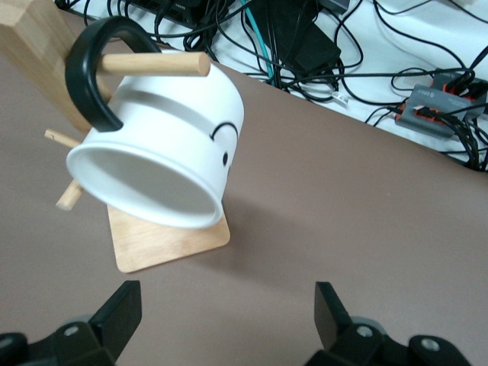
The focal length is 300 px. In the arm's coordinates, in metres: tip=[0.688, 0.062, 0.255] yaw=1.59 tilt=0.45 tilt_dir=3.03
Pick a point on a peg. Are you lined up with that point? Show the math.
Peg: at (152, 63)
Where the gripper would land: (229, 297)
Error right in the image: about -0.032 m
Error up in the image: about 0.096 m
Image right, in the arm's axes = (cos(yaw), sin(yaw)) = (cos(1.59), sin(1.59)) = (-0.019, 1.000)
Image up, in the arm's axes = (-sin(yaw), cos(yaw)) = (-1.000, -0.019)
Move = error right * image right + error up * image up = -0.032 * (-0.019, 1.000) + 0.096 * (-1.000, -0.019) = (-0.095, -0.034) m
New position = tip + move = (0.688, 0.062) + (-0.095, -0.034) = (0.593, 0.028) m
Length of the move = sqrt((-0.095)^2 + (-0.034)^2) = 0.101 m
Lined up (within 0.02 m)? 0.101 >= 0.02, so no
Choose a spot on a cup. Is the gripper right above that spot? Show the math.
Cup: at (174, 128)
Where the gripper would land: (229, 297)
Error right in the image: about -0.026 m
Error up in the image: about 0.081 m
Image right, in the arm's axes = (cos(yaw), sin(yaw)) = (cos(1.59), sin(1.59)) = (-0.019, 1.000)
Image up, in the arm's axes = (-sin(yaw), cos(yaw)) = (-1.000, -0.019)
Move = error right * image right + error up * image up = -0.026 * (-0.019, 1.000) + 0.081 * (-1.000, -0.019) = (-0.081, -0.028) m
New position = tip + move = (0.688, 0.062) + (-0.081, -0.028) = (0.607, 0.034) m
Length of the move = sqrt((-0.081)^2 + (-0.028)^2) = 0.086 m
Lined up (within 0.02 m)? 0.086 >= 0.02, so no
